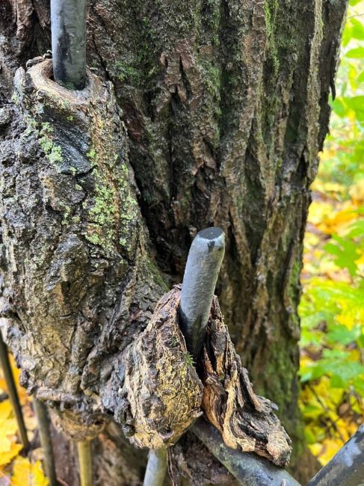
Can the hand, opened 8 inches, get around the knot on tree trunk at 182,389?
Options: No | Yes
Yes

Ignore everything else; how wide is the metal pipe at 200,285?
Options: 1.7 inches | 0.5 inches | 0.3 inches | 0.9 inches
0.9 inches

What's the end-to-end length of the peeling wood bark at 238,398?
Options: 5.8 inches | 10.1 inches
5.8 inches

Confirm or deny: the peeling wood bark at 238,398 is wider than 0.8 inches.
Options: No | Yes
Yes

